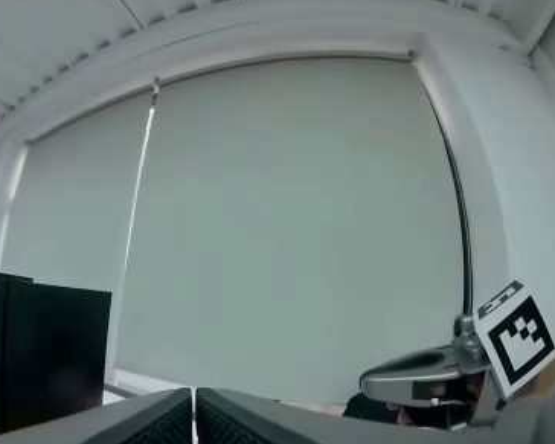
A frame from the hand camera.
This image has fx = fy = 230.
How far does the surface at (214, 316) lie from the point of view of this shot? Answer: 36.8 in.
From where the camera sits, does the surface at (336, 305) lie nearer than the surface at (185, 95)? Answer: Yes.
Tell me the distance between the surface at (336, 305) and the surface at (134, 218). Answer: 43.8 in.
Can you tell me whether the surface at (63, 119) or the surface at (240, 333) is closer to the camera? Answer: The surface at (240, 333).
How far does the camera sit from the surface at (134, 218)? Answer: 44.0 in.
In the actual world, the surface at (185, 95) is how far from the surface at (137, 138)? Answer: 16.6 in.
